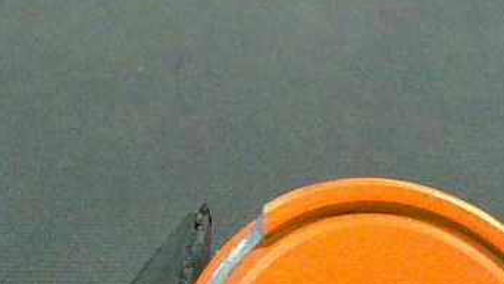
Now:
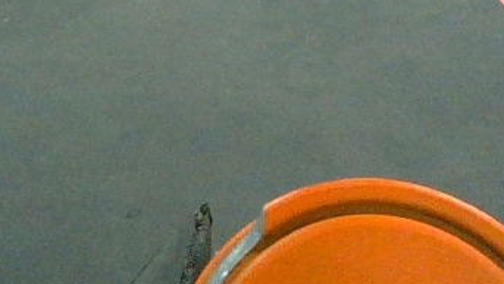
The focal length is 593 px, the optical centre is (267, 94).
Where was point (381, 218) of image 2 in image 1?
moved
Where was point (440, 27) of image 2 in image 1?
out of view
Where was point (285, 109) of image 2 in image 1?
[455, 155]
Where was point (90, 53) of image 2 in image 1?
[110, 37]
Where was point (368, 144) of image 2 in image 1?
out of view
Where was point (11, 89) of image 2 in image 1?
out of view
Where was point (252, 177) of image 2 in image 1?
out of view
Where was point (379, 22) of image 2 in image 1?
out of view
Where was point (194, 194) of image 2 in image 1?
out of view
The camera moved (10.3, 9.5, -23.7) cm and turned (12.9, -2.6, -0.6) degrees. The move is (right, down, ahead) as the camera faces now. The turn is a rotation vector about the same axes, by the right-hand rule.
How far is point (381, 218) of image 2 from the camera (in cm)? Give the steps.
Match in image 1: it moved, so can't triangulate
Estimated depth ≈ 6.7 cm
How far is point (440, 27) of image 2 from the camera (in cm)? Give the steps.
Match in image 1: out of view, so can't triangulate
Estimated depth ≈ 72.5 cm
